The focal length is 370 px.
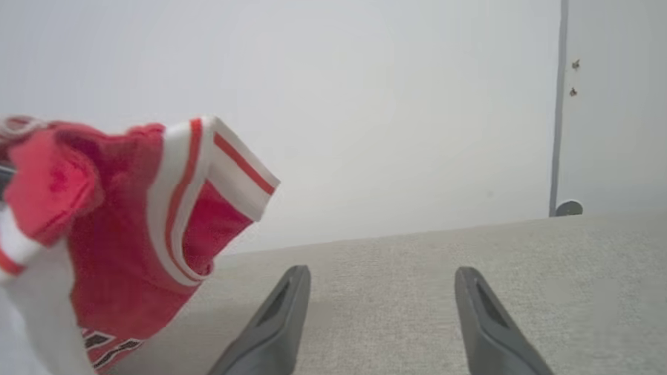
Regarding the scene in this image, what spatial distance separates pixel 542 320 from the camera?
22.0 centimetres

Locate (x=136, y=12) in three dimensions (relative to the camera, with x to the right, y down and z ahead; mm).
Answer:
(-270, -238, 574)

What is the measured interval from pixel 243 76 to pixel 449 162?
329mm

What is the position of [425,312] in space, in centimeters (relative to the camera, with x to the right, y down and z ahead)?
(6.7, 9.1, 25.2)

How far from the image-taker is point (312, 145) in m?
0.589

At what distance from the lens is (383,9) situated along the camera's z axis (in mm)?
516

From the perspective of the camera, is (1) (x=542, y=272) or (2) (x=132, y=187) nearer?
(2) (x=132, y=187)

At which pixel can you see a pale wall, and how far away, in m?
[350,58], 0.542 m

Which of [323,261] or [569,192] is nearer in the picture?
[323,261]

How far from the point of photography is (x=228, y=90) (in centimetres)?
58.6

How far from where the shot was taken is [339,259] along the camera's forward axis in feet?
1.210

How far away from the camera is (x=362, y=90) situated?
551mm

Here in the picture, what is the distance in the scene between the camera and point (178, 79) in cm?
59.3

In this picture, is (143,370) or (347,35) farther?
(347,35)

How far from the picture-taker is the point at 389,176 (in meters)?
0.582

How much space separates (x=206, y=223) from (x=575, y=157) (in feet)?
1.980

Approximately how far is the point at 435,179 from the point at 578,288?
340mm

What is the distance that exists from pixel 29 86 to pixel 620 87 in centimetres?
90.1
